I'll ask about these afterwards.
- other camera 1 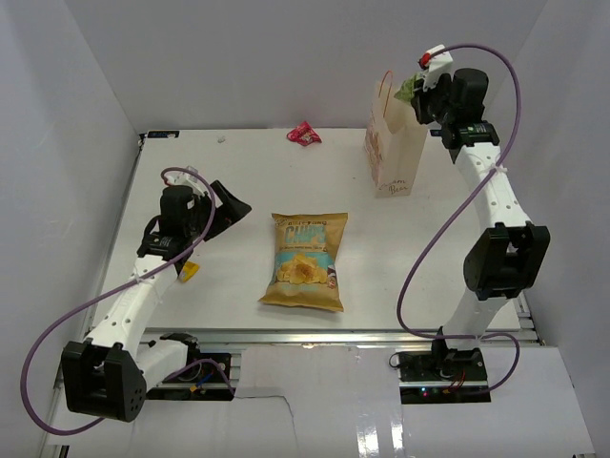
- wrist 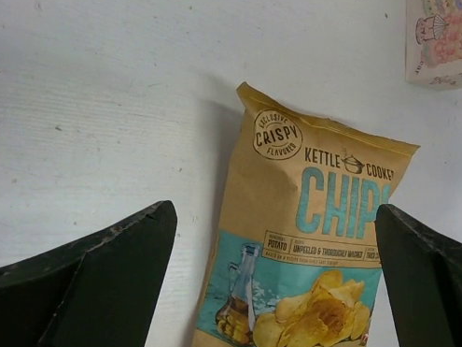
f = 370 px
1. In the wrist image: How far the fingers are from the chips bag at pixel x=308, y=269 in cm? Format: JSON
{"estimate_cm": 16.5}
